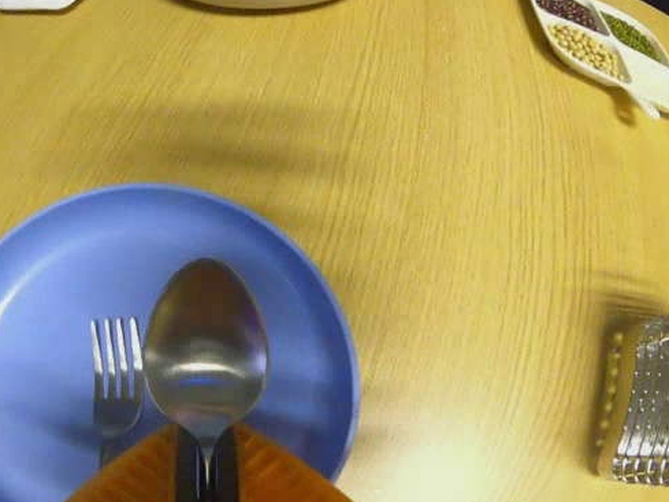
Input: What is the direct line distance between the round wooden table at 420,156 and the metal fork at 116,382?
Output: about 8.2 in
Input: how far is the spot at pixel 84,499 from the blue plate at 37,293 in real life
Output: about 6.2 in
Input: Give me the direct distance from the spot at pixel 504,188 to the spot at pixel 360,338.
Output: about 5.0 in
